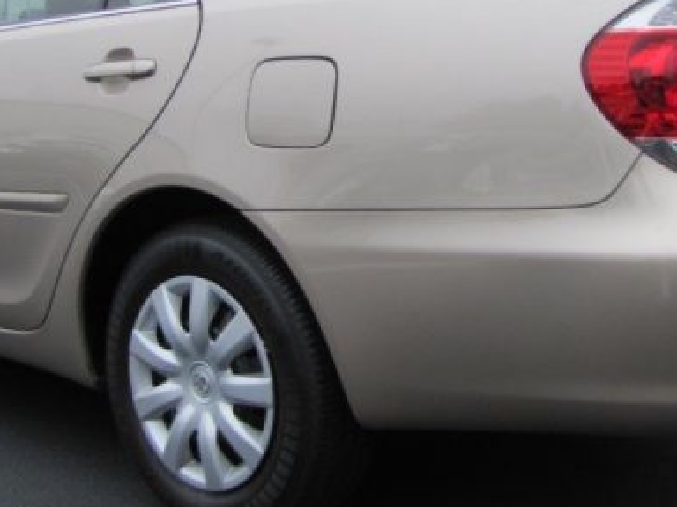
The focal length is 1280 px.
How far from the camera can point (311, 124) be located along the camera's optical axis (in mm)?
2547

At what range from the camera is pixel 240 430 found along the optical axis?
8.98ft

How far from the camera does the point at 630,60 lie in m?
2.28

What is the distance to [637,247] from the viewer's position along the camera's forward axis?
223cm

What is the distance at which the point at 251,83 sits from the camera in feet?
8.72

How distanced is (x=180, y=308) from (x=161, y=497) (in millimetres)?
443

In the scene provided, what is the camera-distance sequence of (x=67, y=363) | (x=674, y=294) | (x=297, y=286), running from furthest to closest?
(x=67, y=363), (x=297, y=286), (x=674, y=294)

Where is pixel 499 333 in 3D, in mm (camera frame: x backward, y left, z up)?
(-2361, -294, -145)

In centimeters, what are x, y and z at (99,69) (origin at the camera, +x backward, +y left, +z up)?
(-297, 56, 43)

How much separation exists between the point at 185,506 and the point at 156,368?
31 centimetres

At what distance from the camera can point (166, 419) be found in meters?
2.96

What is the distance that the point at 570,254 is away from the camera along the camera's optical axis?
2270mm

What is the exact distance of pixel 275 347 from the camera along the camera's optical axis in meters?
2.63

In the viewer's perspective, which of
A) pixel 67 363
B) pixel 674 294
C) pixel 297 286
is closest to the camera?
pixel 674 294

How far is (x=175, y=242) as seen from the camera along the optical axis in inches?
111

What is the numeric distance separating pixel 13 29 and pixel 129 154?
69 centimetres

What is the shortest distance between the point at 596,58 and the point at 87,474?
1.77 meters

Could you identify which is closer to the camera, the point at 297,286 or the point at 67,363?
the point at 297,286

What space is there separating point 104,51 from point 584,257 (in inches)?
51.7

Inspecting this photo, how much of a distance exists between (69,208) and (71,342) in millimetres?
341

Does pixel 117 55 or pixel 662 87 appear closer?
pixel 662 87

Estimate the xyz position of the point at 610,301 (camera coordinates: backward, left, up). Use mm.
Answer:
(-2248, -474, -83)

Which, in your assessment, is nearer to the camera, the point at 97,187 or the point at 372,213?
the point at 372,213
